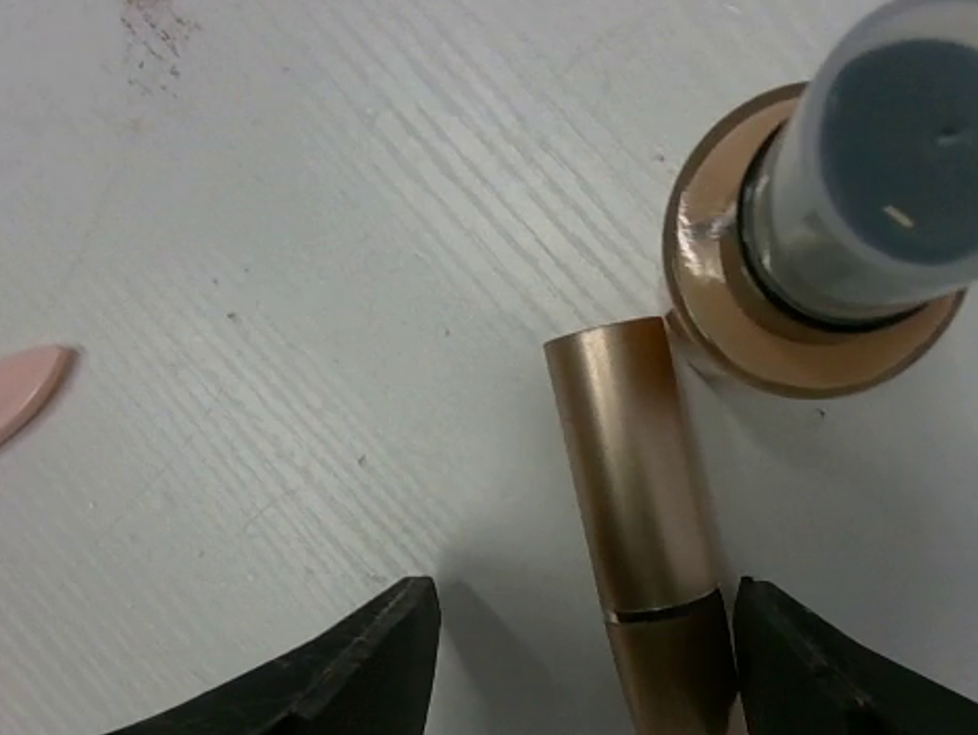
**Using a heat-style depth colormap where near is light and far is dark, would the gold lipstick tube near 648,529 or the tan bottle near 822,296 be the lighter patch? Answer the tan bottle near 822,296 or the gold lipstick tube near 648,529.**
The tan bottle.

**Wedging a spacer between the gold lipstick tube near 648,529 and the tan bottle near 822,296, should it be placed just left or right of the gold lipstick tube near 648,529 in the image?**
Right.

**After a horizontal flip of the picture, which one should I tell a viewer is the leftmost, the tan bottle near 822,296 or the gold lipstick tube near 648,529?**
The tan bottle.

